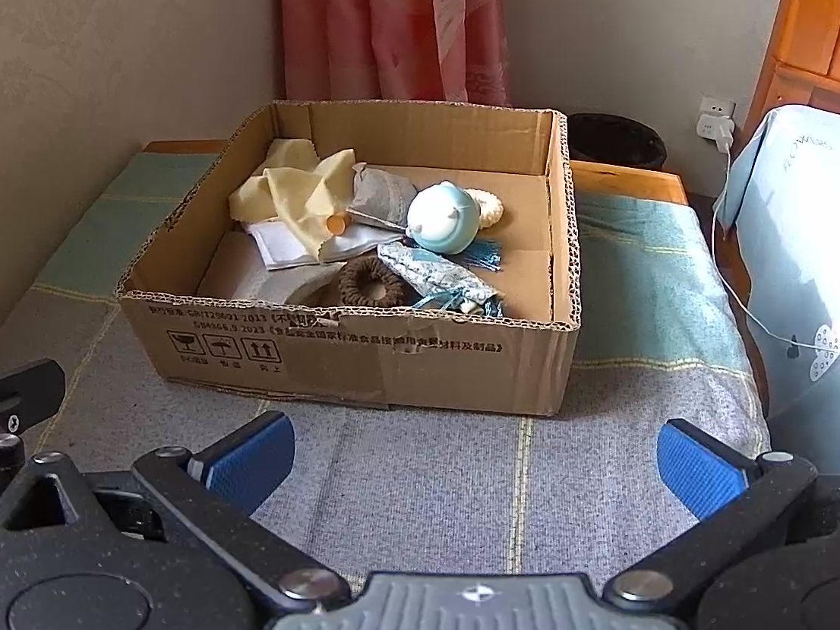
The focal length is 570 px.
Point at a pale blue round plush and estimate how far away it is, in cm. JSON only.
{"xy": [444, 216], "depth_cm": 36.2}
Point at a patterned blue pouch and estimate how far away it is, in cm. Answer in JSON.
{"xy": [433, 279], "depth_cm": 33.0}
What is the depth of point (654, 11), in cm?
109.7
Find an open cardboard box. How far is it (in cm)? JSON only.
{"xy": [361, 357], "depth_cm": 28.3}
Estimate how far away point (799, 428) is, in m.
0.729
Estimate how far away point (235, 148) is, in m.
0.397
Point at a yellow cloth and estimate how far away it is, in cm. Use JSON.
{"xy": [300, 197], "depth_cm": 38.7}
